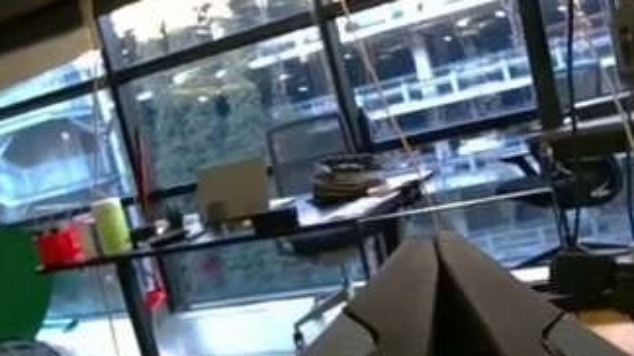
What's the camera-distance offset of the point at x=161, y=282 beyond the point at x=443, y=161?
Approx. 0.62 meters

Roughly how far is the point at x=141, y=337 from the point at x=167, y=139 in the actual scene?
Approx. 1.20 meters

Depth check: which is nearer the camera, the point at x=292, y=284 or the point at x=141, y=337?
The point at x=141, y=337

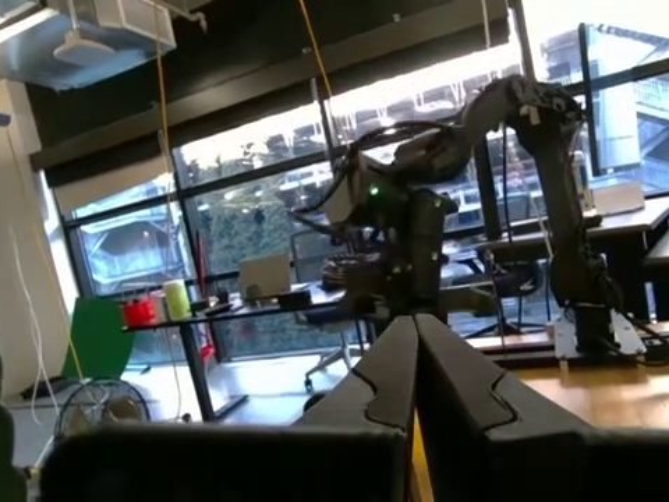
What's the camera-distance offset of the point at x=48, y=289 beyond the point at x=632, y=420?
Approx. 3.30 meters

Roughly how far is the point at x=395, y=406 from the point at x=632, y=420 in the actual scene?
Approx. 0.59 meters

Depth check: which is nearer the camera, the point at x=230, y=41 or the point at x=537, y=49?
The point at x=537, y=49

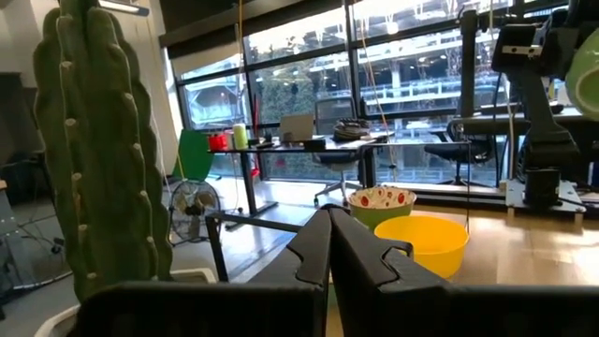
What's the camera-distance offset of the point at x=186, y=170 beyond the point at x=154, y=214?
Approx. 3.63 meters

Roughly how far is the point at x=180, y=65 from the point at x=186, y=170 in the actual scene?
Approx. 1.41 meters

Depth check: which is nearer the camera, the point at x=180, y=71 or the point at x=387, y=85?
The point at x=387, y=85

